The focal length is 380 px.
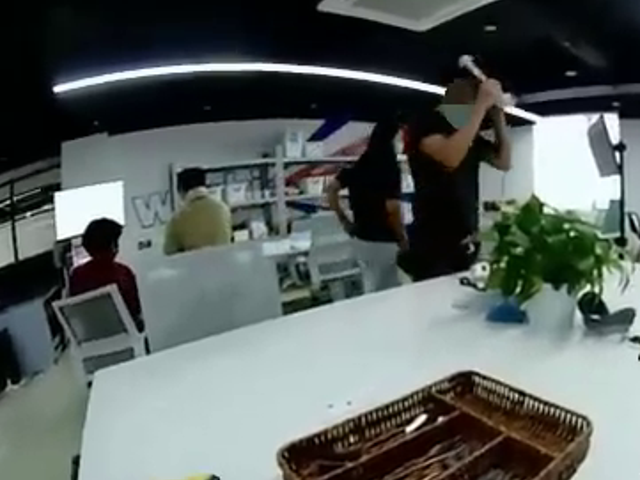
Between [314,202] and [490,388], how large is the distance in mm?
5303

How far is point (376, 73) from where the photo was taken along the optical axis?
393.6 centimetres

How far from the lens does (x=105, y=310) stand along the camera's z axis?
1.588 meters

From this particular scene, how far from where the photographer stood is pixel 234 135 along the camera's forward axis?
17.510ft

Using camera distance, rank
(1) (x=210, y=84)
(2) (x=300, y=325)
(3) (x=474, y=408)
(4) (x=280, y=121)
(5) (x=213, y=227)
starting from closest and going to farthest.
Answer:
(3) (x=474, y=408), (2) (x=300, y=325), (5) (x=213, y=227), (1) (x=210, y=84), (4) (x=280, y=121)

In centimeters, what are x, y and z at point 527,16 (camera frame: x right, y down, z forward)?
(164.8, -218.7, 263.1)

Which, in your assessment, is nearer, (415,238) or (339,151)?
(415,238)

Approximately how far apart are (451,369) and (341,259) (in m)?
2.370

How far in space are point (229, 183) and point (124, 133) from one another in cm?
182.3

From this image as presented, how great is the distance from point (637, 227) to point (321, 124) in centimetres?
471.5

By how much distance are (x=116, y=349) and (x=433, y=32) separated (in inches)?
144.21

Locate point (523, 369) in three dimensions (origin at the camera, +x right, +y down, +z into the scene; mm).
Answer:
(394, 246, 620)

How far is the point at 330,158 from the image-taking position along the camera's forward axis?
5.697m

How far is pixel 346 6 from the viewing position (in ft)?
7.430

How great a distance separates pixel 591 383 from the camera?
1.668 feet

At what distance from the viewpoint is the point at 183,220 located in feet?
7.498

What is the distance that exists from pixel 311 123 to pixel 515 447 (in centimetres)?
598.9

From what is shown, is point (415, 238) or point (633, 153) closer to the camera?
point (415, 238)

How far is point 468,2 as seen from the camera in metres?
2.073

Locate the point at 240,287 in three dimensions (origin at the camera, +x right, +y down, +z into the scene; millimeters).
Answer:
(-264, 145, 1208)

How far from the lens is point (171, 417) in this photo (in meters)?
0.633

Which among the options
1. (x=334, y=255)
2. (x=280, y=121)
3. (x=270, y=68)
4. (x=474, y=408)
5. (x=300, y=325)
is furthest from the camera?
(x=280, y=121)
